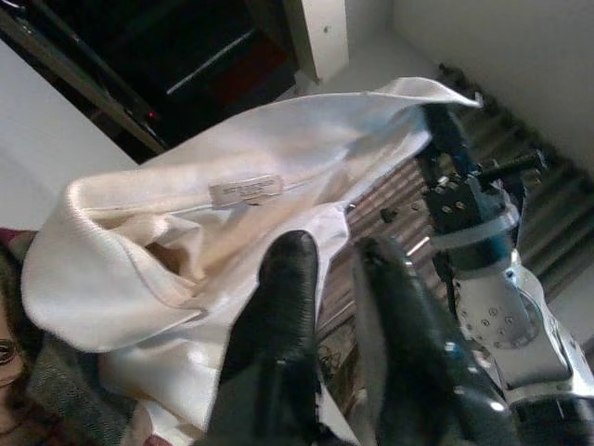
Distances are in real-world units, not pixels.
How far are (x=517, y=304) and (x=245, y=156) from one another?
0.226m

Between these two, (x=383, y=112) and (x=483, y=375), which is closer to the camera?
(x=483, y=375)

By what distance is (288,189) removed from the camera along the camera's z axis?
242 millimetres

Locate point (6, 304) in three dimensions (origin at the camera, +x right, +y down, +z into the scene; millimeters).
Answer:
(-120, 31, 153)

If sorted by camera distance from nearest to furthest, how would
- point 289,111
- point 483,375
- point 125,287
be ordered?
1. point 483,375
2. point 125,287
3. point 289,111

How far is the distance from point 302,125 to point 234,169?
54 mm

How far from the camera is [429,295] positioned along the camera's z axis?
0.232 feet

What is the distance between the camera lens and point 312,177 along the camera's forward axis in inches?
9.89

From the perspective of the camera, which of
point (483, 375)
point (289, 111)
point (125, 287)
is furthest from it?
point (289, 111)

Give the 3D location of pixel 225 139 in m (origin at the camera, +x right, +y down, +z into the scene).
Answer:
(-0.046, -0.052, 0.227)

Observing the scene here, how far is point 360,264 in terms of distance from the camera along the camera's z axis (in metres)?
0.085

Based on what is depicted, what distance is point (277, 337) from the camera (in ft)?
0.206

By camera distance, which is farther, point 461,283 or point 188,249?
point 461,283

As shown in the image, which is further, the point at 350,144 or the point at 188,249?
the point at 350,144

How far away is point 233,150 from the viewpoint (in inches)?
8.94

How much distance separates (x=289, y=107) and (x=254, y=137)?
2.9 centimetres

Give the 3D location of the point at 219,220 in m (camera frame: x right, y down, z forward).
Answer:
(-0.046, -0.003, 0.213)

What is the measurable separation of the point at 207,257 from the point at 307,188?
0.277 feet

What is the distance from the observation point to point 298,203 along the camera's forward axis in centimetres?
24.2

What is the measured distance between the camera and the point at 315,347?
64 mm

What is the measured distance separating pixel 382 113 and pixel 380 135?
15mm

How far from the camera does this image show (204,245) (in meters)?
0.203

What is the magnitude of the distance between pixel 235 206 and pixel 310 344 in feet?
0.537
